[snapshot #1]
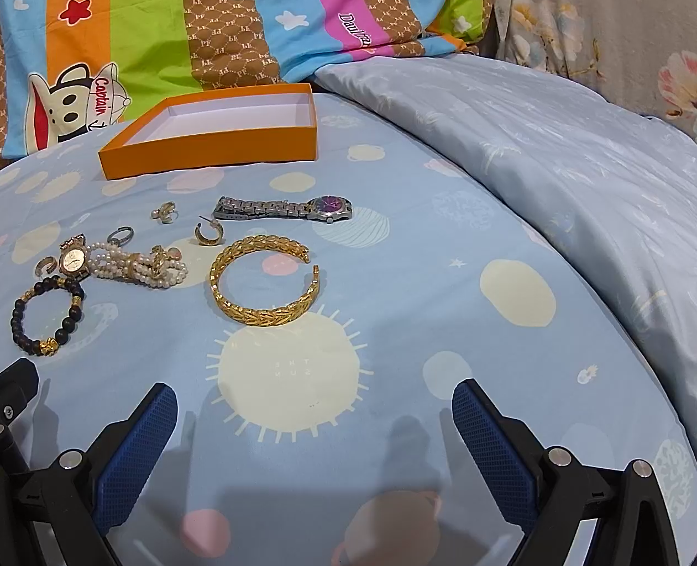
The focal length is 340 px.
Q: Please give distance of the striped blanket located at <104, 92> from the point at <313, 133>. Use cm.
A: About 47.6 cm
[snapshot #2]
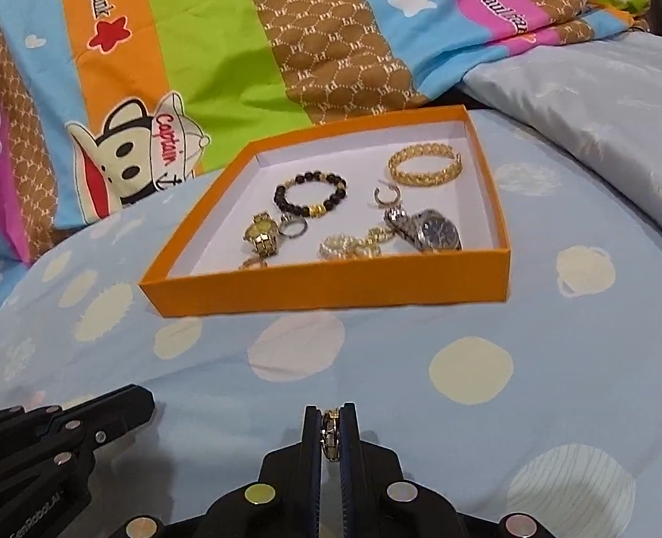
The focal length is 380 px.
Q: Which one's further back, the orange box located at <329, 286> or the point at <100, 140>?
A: The point at <100, 140>
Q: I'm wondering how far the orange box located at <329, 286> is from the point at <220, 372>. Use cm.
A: About 6.9 cm
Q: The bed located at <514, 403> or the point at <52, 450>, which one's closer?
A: The point at <52, 450>
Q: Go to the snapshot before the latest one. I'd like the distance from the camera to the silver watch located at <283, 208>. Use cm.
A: About 22.0 cm
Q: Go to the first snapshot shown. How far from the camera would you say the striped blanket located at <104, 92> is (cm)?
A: About 42.0 cm
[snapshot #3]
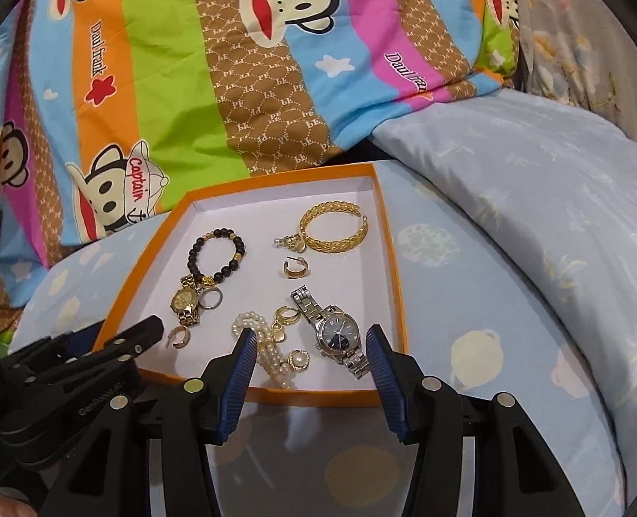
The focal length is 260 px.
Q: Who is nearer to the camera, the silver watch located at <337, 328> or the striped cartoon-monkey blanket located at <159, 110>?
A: The silver watch
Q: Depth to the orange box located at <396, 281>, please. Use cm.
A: About 15.2 cm
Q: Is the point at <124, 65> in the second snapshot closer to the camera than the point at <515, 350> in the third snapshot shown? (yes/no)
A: No
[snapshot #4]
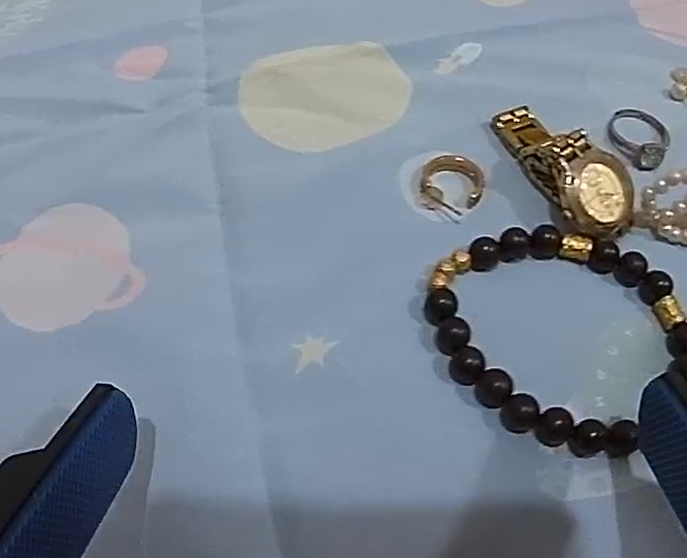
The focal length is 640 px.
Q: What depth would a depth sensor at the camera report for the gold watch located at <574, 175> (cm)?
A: About 15.3 cm
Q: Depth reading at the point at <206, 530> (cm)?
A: About 12.3 cm
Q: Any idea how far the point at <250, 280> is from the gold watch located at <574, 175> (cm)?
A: About 8.6 cm
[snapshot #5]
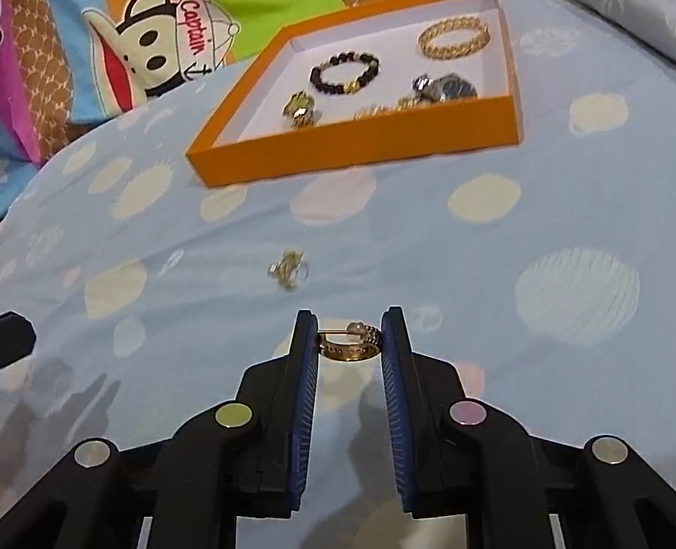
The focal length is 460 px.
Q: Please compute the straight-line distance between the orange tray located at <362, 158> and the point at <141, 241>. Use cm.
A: About 15.9 cm
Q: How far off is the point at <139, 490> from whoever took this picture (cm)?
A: About 7.0 cm
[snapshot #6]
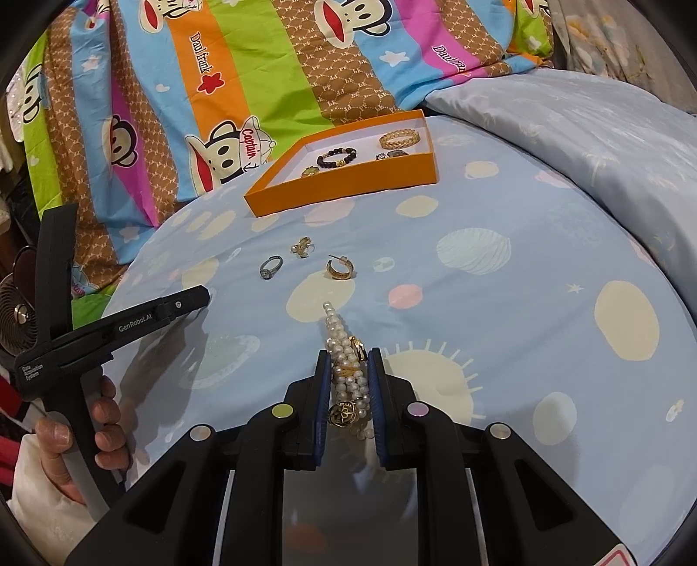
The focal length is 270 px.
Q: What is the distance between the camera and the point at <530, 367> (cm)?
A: About 10.1 cm
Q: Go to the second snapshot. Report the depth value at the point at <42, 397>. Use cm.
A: About 21.1 cm
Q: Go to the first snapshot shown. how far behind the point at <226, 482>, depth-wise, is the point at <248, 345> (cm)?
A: About 4.3 cm
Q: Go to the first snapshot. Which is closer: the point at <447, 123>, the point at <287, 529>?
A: The point at <287, 529>
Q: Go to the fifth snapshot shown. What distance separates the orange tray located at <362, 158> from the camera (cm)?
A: About 25.4 cm
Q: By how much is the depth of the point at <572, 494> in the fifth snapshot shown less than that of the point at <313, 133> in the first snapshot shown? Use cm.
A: 19.8 cm
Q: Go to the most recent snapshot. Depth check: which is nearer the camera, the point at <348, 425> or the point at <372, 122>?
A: The point at <348, 425>
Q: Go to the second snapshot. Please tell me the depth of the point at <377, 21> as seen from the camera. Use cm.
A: About 43.5 cm
